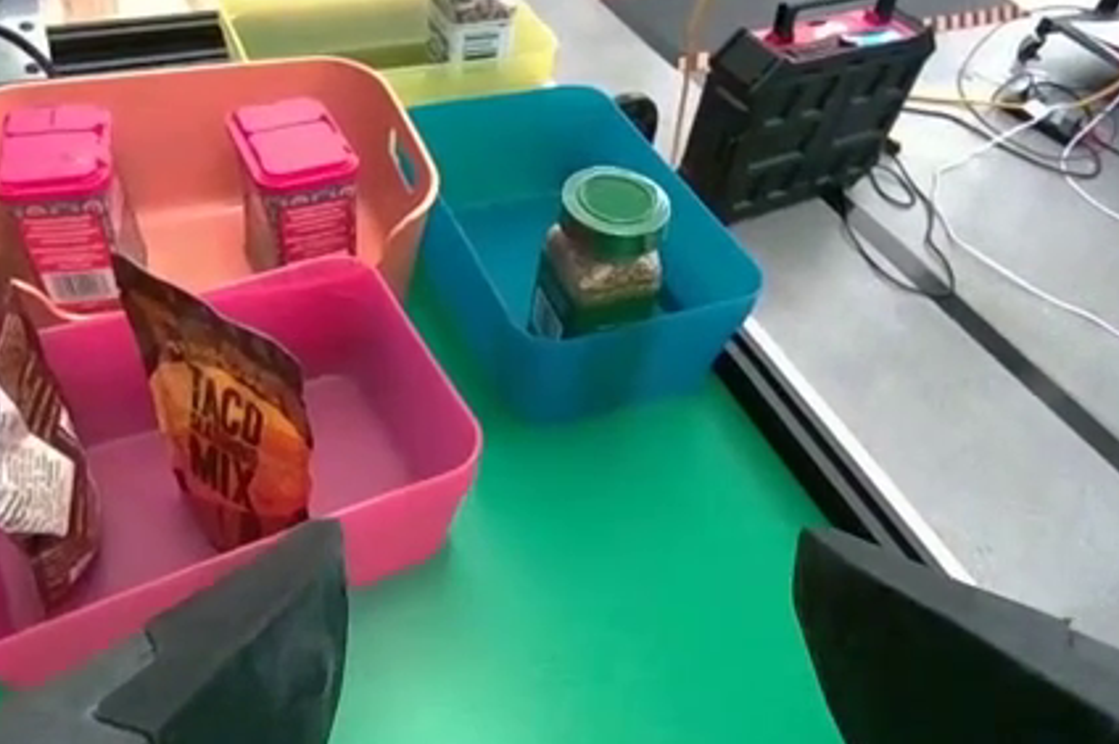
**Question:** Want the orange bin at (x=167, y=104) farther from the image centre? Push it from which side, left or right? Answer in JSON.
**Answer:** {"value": "right"}

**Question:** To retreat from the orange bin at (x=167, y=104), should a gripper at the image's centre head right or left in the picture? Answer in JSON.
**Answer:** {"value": "right"}

